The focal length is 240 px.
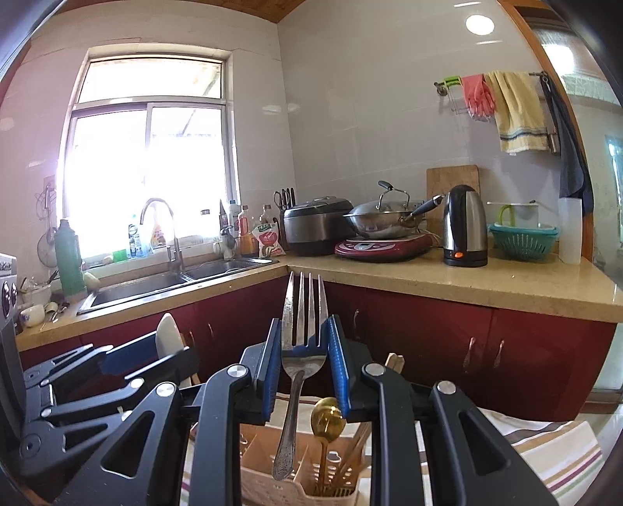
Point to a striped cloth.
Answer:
[557, 452]

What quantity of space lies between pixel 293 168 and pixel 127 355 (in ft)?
5.651

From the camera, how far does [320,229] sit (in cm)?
99.0

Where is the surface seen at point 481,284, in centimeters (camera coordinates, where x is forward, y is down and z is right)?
(42.5, 4.0, 39.8)

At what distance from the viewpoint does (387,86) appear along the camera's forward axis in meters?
0.950

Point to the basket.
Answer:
(273, 483)

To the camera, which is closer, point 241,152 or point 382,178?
point 382,178

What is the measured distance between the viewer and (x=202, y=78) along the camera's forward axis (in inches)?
48.13

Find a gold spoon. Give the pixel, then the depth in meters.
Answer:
(327, 422), 0.203 meters

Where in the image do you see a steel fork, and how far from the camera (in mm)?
[303, 335], 115 mm

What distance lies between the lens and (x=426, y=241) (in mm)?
831

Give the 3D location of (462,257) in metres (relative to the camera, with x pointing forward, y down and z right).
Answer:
(0.565, -0.025, 0.447)

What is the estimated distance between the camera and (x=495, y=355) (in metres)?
0.392

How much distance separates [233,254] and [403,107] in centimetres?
119.9

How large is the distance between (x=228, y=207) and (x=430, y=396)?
53.78 inches

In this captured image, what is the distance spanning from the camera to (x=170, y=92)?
1091mm

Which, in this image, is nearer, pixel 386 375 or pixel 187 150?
pixel 386 375

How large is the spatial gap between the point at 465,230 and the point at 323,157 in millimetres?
1118

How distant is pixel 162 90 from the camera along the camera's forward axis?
3.443 feet

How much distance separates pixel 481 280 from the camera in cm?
44.8
